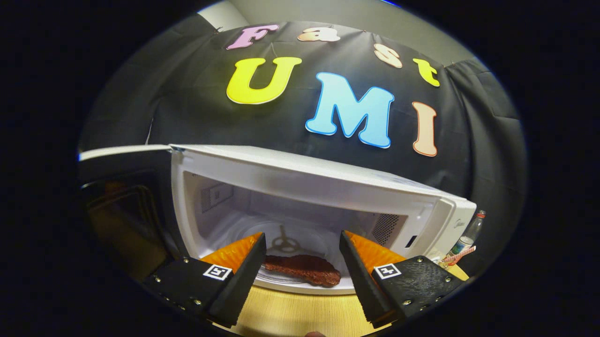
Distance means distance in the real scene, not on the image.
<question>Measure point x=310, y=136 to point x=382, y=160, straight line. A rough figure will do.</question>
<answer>30 cm</answer>
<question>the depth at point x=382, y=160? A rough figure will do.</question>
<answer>53 cm</answer>
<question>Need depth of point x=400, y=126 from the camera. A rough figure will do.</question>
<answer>51 cm</answer>
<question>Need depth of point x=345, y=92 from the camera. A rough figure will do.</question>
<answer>51 cm</answer>
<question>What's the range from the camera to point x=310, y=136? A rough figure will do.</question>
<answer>53 cm</answer>
